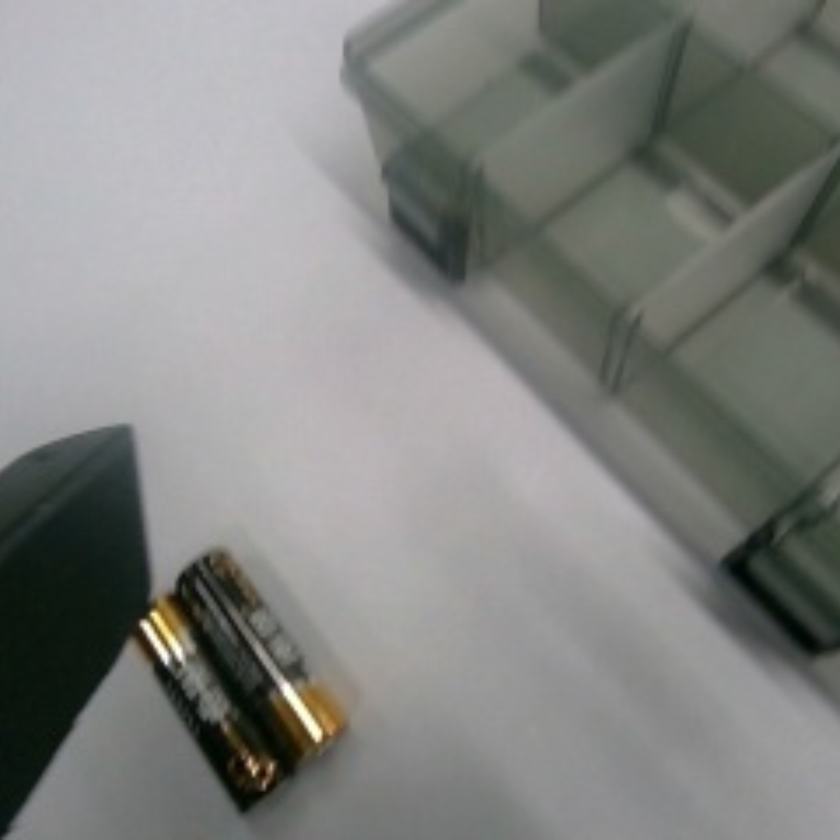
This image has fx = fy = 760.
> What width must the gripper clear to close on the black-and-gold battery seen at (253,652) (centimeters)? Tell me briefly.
Approximately 1.4 centimetres.
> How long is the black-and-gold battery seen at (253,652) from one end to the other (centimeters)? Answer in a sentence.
It's 4.8 centimetres long.
